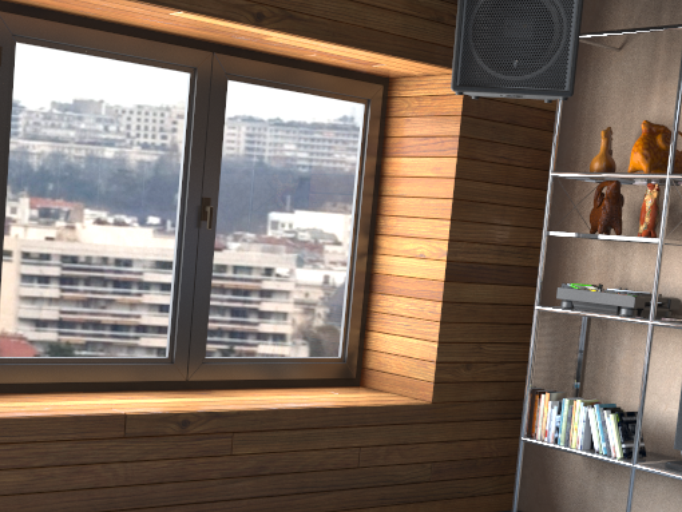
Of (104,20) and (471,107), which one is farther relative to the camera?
(471,107)

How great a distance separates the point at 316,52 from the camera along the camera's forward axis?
16.2 feet

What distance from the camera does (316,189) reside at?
5.30 meters

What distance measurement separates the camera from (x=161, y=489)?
428 cm

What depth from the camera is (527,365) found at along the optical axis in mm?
5625

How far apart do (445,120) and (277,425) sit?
1.56 meters

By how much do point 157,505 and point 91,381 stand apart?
0.60m

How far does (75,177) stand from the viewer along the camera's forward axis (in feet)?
14.7

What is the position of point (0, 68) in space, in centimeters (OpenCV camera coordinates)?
(-122, -67, 423)

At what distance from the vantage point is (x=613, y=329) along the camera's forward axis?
5338mm

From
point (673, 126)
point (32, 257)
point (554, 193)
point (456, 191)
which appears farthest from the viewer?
point (554, 193)

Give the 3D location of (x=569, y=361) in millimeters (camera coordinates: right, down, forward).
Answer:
(1014, 476, 5385)

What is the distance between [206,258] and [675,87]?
6.89 feet

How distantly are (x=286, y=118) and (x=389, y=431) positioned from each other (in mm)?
1411

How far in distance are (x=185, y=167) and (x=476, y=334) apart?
5.03 feet

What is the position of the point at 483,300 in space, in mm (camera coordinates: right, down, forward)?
(633, 201, 5381)

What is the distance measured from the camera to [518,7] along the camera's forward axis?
5.01 m

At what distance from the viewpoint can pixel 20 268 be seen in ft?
14.3

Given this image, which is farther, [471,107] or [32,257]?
[471,107]

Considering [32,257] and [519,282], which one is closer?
[32,257]

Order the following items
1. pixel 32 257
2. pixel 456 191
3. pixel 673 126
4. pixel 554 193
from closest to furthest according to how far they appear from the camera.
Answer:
pixel 32 257 → pixel 673 126 → pixel 456 191 → pixel 554 193

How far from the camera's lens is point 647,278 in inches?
206

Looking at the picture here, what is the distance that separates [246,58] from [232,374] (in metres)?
1.33
